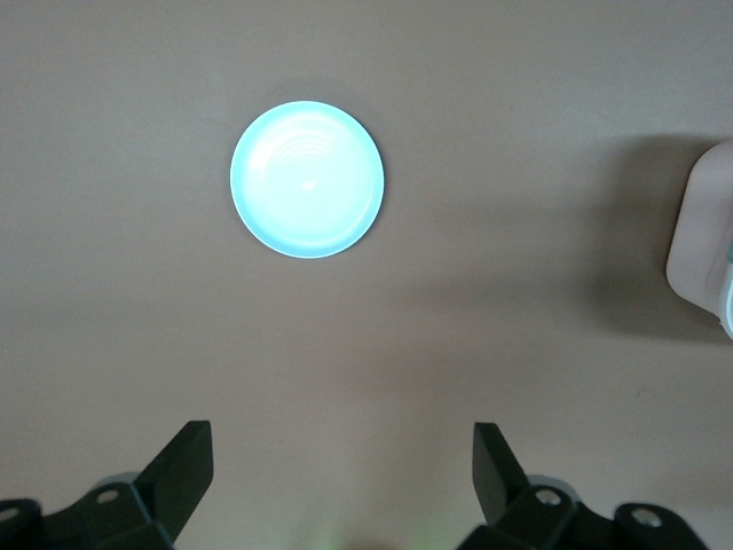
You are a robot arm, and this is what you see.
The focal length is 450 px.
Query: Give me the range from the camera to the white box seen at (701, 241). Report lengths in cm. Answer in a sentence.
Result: It's about 48.5 centimetres away.
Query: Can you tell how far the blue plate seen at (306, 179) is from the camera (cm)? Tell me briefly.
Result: Maybe 54.8 centimetres.
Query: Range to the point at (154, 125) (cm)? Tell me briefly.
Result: 54.1 centimetres, roughly.
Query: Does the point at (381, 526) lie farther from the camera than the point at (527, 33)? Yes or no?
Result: Yes.
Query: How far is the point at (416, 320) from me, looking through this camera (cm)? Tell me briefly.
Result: Somewhere near 59.1 centimetres.
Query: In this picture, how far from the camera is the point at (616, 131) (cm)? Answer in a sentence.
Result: It's 53.0 centimetres away.
